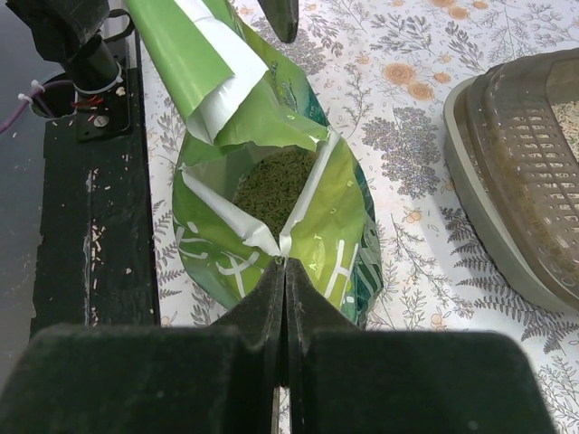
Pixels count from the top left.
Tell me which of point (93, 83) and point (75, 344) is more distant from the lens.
Point (93, 83).
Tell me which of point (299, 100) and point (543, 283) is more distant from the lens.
Point (543, 283).
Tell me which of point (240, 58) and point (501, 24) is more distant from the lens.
Point (501, 24).
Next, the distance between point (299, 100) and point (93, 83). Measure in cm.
39.8 centimeters.
